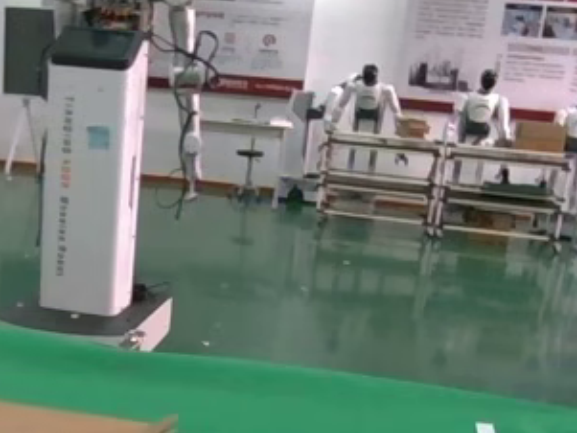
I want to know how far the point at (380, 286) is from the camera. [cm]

446.8 cm

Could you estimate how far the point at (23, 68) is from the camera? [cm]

640.2 cm

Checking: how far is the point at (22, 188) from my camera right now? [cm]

633.9 cm

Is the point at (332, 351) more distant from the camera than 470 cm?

No

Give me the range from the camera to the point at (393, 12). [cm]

660.8 cm

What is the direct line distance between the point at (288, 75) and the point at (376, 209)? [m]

1.394 m

